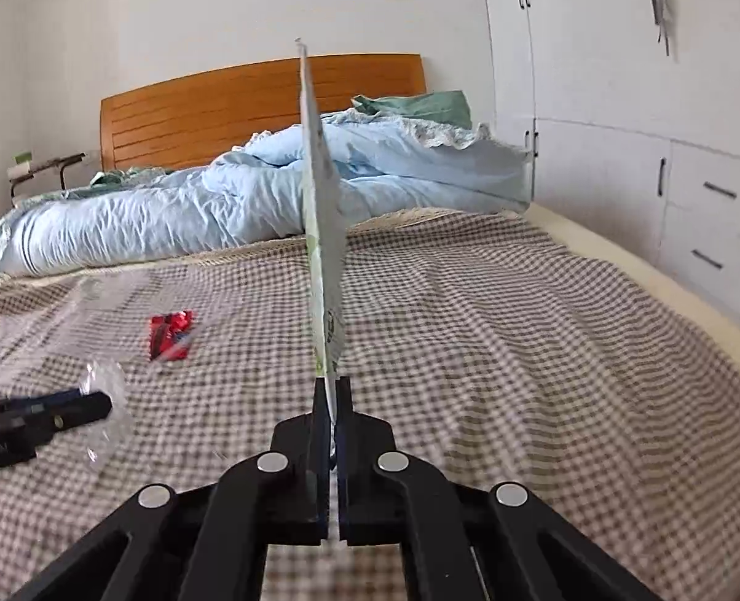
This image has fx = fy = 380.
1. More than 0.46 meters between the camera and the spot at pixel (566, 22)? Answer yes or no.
yes
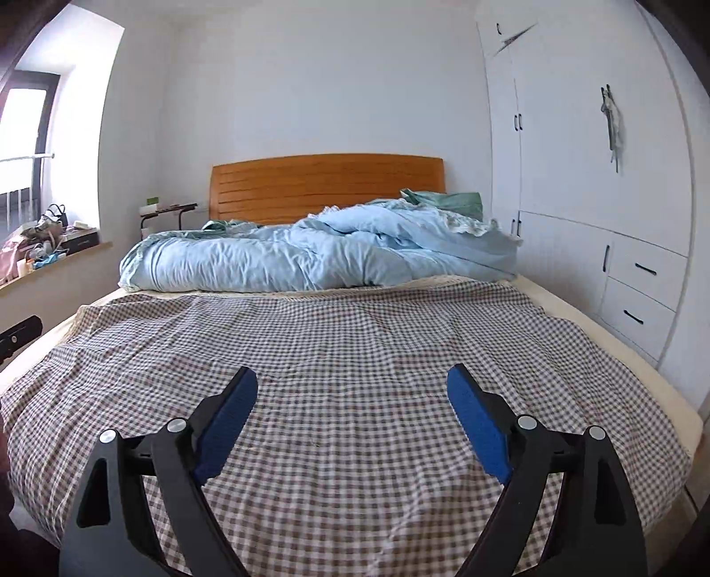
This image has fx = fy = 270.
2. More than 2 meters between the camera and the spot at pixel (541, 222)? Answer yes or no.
no
